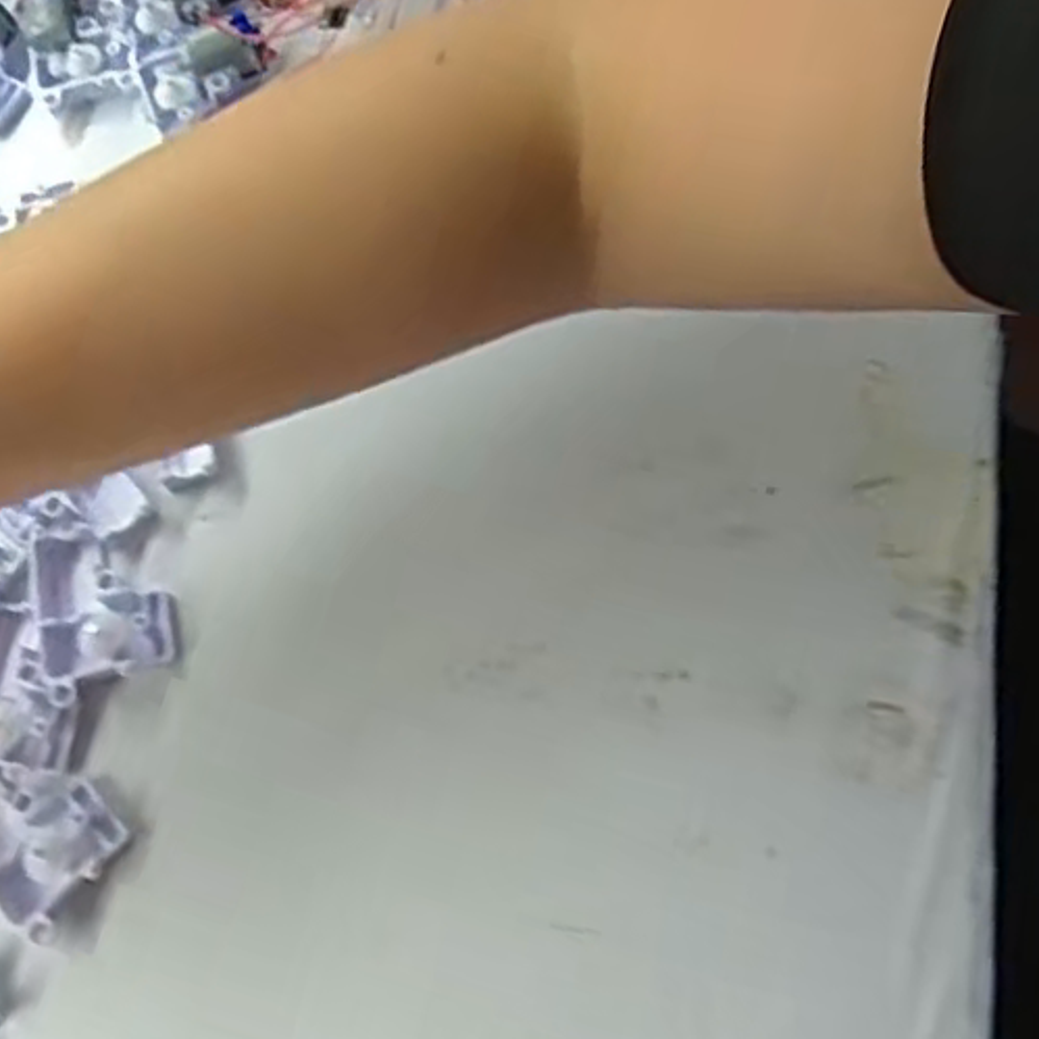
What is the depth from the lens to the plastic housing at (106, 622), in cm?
35.1
